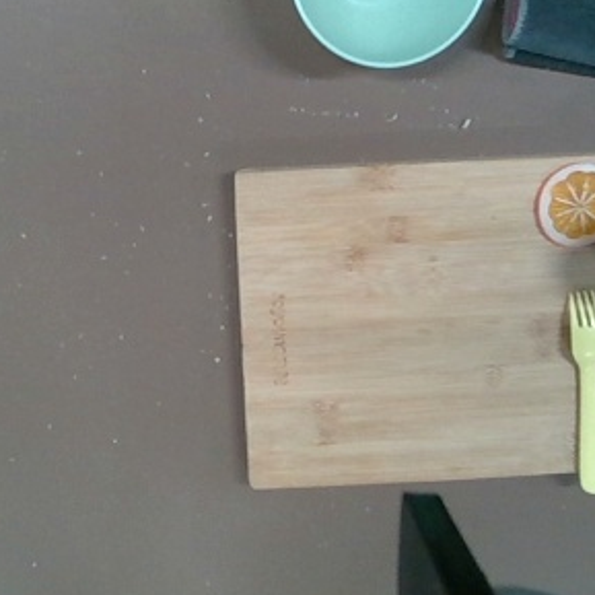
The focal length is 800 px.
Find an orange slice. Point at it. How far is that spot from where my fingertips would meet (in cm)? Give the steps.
Where the fingertips would meet: pixel (172, 511), depth: about 16.4 cm
Orange slice: pixel (579, 202), depth: about 53.2 cm
Ahead = object depth - fingertip depth = 53.2 - 16.4 = 36.8 cm
Right of the fingertips: about 24.8 cm
Down from the fingertips: about -7.2 cm
Distance = sqrt(ahead^2 + right^2 + down^2) = sqrt(36.8^2 + 24.8^2 + (-7.2)^2) = 45.0 cm
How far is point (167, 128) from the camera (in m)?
0.540
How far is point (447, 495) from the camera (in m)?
0.600
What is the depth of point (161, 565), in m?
0.615
